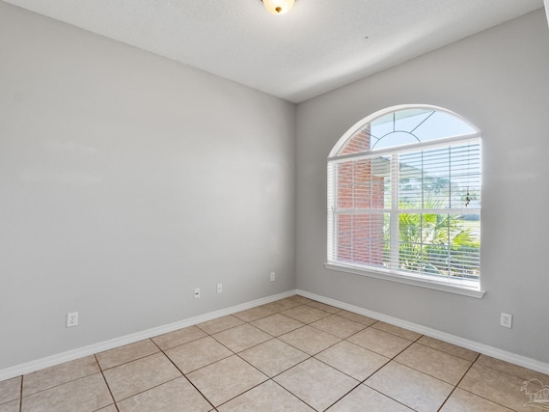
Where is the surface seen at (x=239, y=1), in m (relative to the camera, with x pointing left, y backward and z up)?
(0.26, -2.14, 1.52)

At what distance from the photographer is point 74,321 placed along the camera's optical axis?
236cm

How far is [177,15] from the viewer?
7.51ft

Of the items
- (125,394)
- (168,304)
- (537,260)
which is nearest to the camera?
(125,394)

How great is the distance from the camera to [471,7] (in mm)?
2234

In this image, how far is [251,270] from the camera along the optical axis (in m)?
3.67

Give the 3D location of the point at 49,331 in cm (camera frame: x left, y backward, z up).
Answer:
(178, -225, -99)

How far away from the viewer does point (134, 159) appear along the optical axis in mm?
2696

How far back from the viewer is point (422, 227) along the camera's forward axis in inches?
119

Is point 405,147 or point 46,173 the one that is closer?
point 46,173

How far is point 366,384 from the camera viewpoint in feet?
6.87

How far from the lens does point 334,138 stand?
3.73 meters

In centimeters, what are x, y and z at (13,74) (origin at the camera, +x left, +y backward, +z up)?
(196, -211, 98)

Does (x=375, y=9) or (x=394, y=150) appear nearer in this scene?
(x=375, y=9)

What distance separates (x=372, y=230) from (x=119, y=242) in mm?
2703

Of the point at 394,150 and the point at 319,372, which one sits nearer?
the point at 319,372

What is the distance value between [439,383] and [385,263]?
1344 millimetres

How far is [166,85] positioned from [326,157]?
6.86 ft

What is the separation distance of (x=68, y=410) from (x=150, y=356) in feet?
2.29

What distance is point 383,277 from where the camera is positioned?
3.25 m

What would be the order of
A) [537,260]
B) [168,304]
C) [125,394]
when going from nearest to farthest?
[125,394] → [537,260] → [168,304]

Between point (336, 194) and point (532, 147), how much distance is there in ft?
6.40

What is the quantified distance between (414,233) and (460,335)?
0.99m
